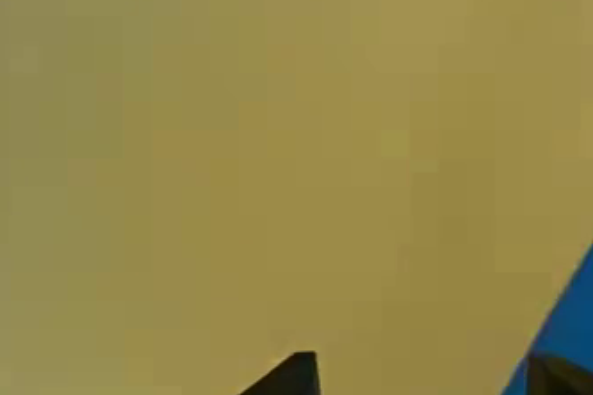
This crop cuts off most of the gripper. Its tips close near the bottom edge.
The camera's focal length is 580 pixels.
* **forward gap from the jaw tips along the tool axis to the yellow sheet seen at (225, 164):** 93 millimeters.
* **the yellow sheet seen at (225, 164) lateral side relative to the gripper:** Left.
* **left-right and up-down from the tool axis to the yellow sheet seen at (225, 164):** Left: 61 millimeters, then up: 25 millimeters.
